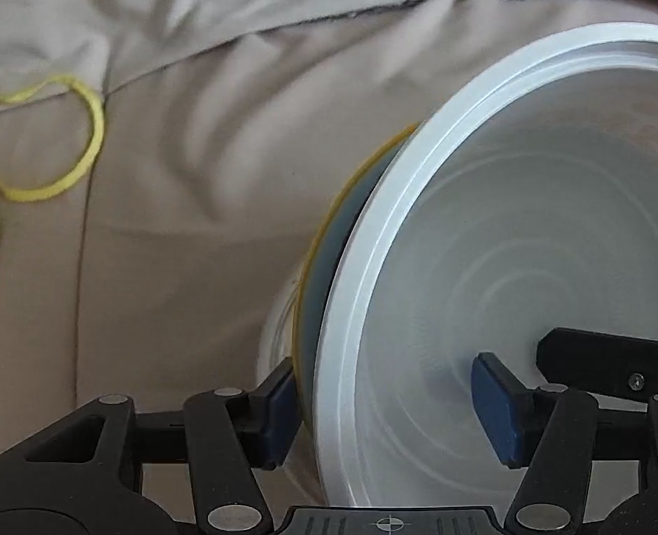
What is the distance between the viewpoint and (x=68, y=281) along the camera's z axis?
1.276 ft

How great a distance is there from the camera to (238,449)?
83mm

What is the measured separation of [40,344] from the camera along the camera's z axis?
367 millimetres

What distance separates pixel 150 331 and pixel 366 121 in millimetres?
220

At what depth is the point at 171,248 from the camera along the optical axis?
37.4 centimetres

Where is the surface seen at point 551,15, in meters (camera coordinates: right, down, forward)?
(0.201, -0.231, 0.409)

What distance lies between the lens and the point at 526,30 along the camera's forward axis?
404 mm

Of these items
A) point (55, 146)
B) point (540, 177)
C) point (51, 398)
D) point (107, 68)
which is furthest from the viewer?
point (107, 68)

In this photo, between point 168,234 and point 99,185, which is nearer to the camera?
point 168,234

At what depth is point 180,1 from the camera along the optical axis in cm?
45.0

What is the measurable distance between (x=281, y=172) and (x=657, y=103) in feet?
0.970

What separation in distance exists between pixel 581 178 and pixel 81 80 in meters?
0.492

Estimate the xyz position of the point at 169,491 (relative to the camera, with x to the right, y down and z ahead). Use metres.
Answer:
(-0.100, 0.136, 0.288)

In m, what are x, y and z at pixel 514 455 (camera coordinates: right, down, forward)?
(0.037, 0.039, 0.097)

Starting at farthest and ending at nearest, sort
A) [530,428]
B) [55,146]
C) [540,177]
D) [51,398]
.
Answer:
[55,146]
[51,398]
[540,177]
[530,428]

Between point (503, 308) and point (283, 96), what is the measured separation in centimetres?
30.1

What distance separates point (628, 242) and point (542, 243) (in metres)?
0.028

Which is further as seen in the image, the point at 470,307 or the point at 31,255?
the point at 31,255

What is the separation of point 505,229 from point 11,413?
0.382m

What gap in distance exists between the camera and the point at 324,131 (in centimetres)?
38.3

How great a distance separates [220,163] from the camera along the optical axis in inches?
15.24

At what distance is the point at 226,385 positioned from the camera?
12.90 inches

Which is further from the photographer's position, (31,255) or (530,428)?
(31,255)
